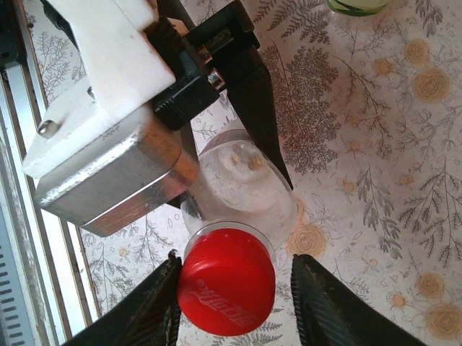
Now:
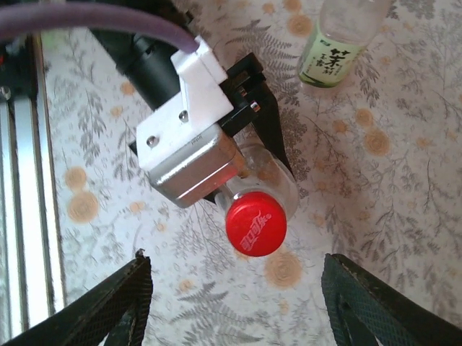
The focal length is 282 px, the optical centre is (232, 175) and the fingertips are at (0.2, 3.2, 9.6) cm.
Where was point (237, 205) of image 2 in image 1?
[193, 259]
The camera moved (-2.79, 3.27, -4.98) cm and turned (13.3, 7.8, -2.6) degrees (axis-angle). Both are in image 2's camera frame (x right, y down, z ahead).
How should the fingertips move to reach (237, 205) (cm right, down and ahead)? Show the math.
In image 1: (193, 259)
Lens distortion: small
With the camera's turn undone = (193, 259) rotated by (-13.3, -7.8, 2.6) degrees = (140, 338)
Disparity in y = 338 − 205 = 133 px
Pixels from centre = 338 − 175 = 163 px
Depth = (focal length × move down − pixels from centre × move ahead) / disparity = (282 × 3.27 − 163 × (-4.98)) / 133 = (922.14 − (-811.74)) / 133 = 1733.88 / 133 = 13.0 cm
Right of the camera = (x − centre x) × depth / focal length = (237 − 232) × 13.0 / 282 = 0.2 cm
Down from the camera = (y − centre y) × depth / focal length = (205 − 175) × 13.0 / 282 = 1.4 cm
From the fingertips = (right, down, depth) − fingertips = (0.2, 1.4, 13.0) − (0.2, 3.2, 9.6) = (0.0, -1.8, 3.4) cm
Between the fingers? no
